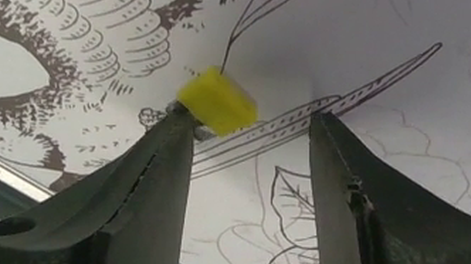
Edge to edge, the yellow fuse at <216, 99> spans 1.9cm.
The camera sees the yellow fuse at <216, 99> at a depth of 14.2cm.
